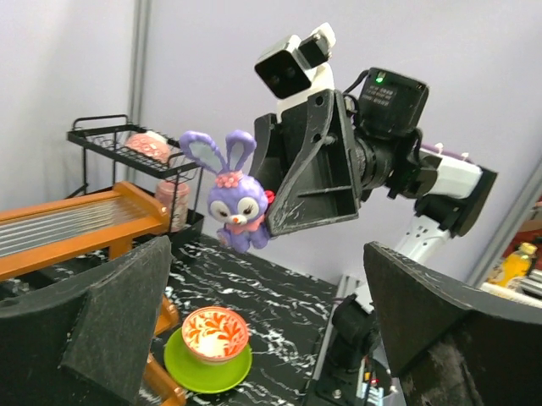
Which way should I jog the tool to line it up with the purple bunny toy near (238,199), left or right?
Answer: left
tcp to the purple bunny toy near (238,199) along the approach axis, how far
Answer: Around 42 mm forward.
